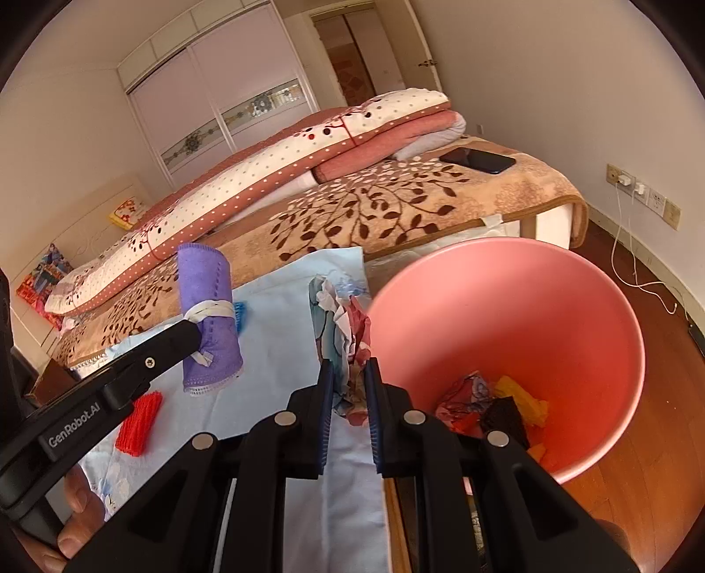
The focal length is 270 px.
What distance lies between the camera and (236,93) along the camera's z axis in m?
1.804

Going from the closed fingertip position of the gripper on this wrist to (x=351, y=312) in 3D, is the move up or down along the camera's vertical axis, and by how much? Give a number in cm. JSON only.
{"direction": "up", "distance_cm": 3.0}

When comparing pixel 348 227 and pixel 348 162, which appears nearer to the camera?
pixel 348 227

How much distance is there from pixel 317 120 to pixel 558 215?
1.275 metres

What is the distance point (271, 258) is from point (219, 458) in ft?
1.294

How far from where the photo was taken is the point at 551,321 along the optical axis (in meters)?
0.222

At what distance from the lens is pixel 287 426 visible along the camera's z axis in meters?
0.074

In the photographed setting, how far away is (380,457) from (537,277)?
0.240 m

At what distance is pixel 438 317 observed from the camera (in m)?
0.274

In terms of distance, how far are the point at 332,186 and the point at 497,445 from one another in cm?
57.2

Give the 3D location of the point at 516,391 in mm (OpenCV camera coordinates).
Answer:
(218, 120, 293)

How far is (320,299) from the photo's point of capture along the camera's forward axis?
13.3 cm

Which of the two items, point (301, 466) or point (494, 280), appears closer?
point (301, 466)

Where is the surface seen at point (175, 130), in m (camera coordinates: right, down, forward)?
(-1.766, -1.708, 1.925)

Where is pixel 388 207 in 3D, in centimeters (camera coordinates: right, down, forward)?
(6.0, -14.2, 40.1)

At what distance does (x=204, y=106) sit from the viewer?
71.81 inches

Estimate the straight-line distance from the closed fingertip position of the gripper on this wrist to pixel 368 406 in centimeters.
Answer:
3.7

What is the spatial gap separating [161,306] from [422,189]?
54.9 cm

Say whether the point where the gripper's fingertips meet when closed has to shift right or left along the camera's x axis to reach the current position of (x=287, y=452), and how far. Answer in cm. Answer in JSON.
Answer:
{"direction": "left", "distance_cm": 1.9}

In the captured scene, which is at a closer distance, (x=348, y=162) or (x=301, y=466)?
(x=301, y=466)

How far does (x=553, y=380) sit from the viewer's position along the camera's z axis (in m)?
0.243

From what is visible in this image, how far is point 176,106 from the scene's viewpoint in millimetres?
1753

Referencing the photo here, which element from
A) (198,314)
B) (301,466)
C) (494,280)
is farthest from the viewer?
(494,280)

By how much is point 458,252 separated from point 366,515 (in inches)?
9.13

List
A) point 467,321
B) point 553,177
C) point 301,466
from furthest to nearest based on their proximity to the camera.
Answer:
1. point 553,177
2. point 467,321
3. point 301,466

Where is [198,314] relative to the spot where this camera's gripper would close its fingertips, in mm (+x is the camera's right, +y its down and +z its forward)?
(-89, -28, 11)

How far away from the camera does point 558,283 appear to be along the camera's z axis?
20.1 cm
